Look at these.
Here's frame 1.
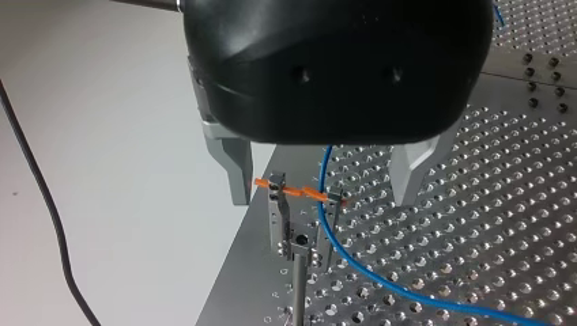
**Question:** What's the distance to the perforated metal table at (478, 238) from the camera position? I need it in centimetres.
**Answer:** 35.1

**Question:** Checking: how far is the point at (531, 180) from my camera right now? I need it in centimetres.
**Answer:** 39.3

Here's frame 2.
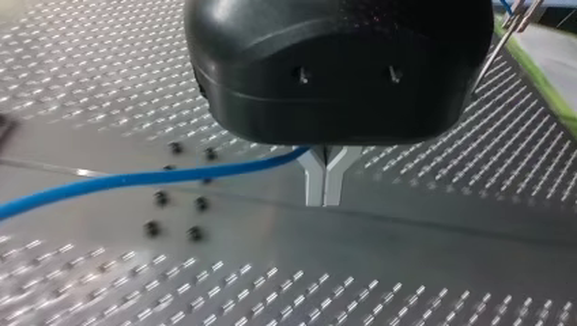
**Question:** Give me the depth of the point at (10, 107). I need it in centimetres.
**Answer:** 35.3

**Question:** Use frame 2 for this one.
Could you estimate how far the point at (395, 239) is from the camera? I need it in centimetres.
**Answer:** 35.7

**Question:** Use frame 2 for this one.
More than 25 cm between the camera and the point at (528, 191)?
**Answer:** yes

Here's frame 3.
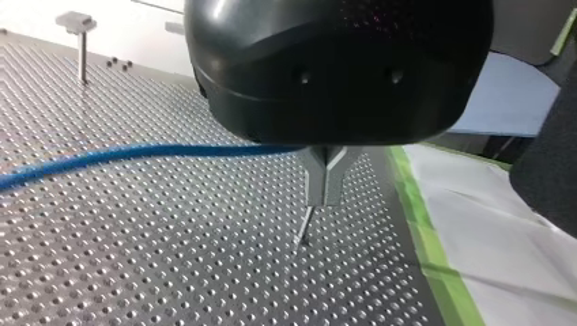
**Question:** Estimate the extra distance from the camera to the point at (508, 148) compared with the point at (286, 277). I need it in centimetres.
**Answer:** 85.5

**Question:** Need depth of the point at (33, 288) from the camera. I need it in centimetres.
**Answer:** 34.2

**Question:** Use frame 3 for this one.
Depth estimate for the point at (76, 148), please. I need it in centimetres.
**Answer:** 53.1

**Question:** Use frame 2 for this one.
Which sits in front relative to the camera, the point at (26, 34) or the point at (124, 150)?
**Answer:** point at (124, 150)

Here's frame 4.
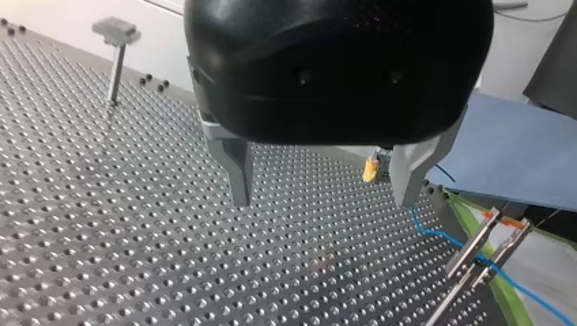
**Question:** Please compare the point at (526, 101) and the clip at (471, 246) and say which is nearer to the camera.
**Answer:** clip at (471, 246)

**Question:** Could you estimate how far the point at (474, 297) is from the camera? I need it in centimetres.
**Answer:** 49.8

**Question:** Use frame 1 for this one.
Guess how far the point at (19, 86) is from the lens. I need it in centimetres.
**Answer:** 55.8

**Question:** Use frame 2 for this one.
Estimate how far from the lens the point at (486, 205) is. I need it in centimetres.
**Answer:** 42.4

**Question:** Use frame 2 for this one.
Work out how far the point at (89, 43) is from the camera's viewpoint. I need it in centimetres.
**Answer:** 45.0

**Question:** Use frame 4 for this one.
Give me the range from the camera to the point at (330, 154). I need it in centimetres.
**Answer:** 71.7

